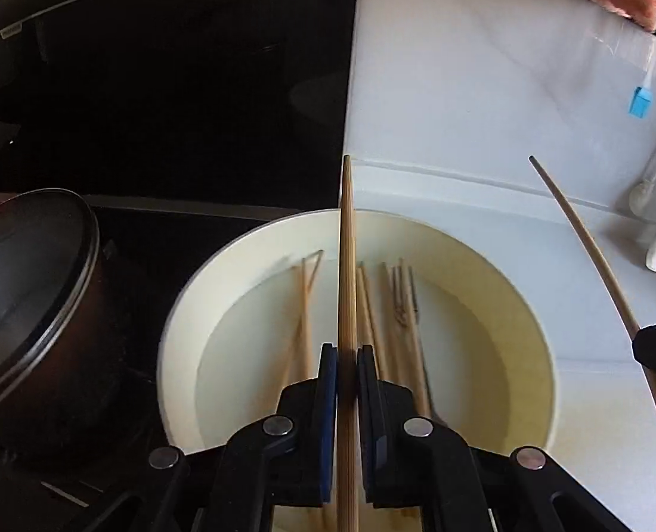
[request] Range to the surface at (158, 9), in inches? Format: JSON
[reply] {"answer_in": 10.6}
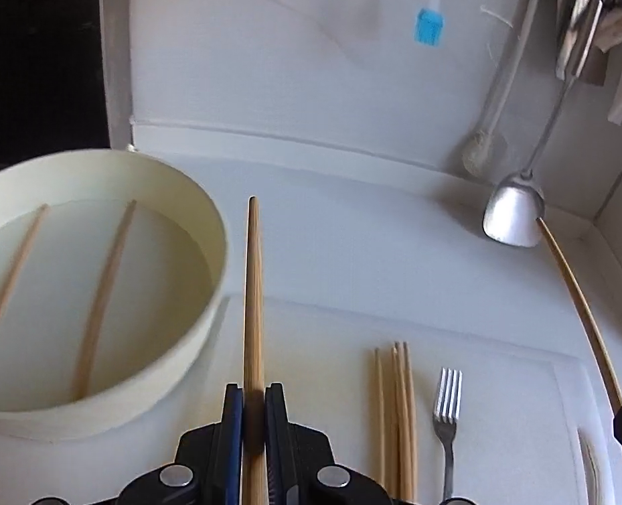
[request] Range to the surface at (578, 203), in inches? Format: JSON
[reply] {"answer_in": 22.8}
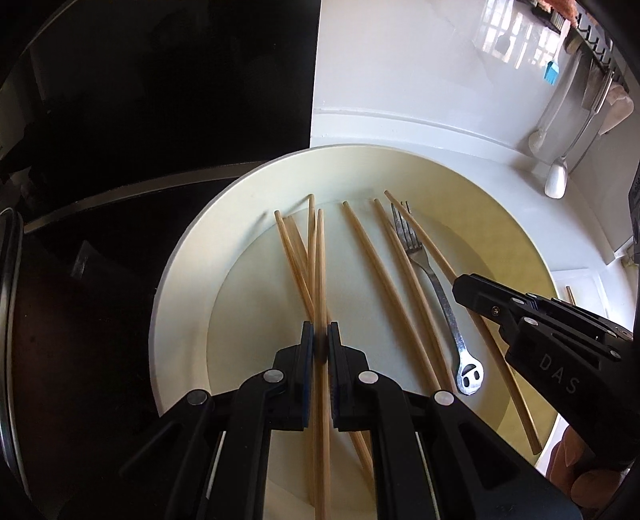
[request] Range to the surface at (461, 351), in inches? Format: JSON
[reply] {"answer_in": 6.3}
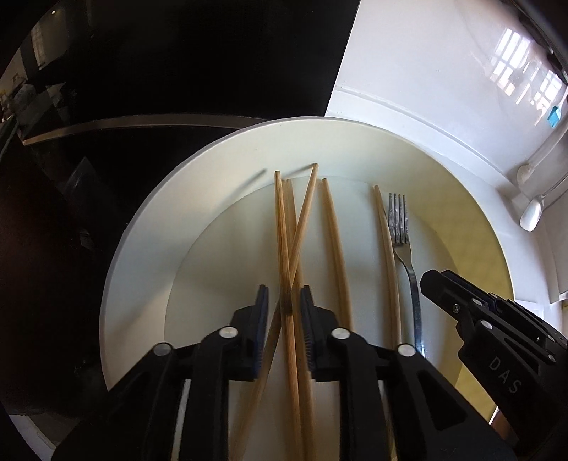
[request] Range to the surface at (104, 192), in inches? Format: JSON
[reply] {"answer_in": 5.7}
